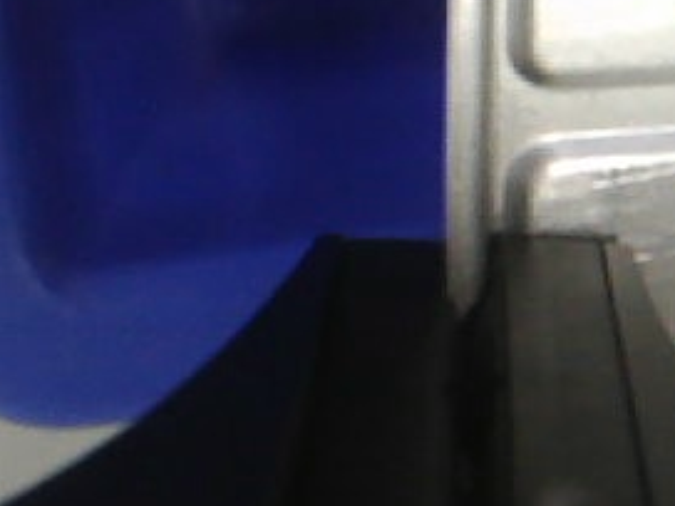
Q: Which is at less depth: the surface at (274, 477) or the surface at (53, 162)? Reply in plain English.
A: Measured from the camera, the closer of the surface at (274, 477) and the surface at (53, 162) is the surface at (274, 477).
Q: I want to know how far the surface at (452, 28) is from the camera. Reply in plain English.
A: The range from the camera to the surface at (452, 28) is 0.110 m.
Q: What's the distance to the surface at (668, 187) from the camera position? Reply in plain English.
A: Along the camera's viewing axis, the surface at (668, 187) is 0.124 m out.
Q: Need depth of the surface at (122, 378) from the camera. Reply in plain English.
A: From where the picture was taken, the surface at (122, 378) is about 0.163 m away.
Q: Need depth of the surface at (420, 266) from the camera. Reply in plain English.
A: The distance between the lens and the surface at (420, 266) is 0.107 m.
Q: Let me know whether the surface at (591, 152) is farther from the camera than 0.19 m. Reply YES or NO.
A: NO
